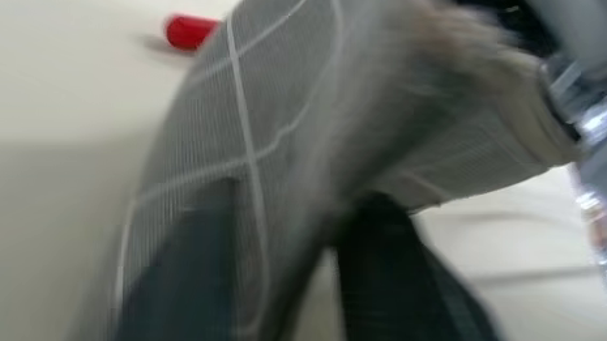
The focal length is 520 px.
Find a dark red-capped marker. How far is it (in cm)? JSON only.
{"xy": [187, 32], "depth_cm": 27.5}
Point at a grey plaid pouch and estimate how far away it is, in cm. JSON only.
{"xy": [296, 119], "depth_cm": 10.1}
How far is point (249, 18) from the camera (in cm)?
14.4
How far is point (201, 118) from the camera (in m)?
0.134
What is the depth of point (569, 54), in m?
0.092
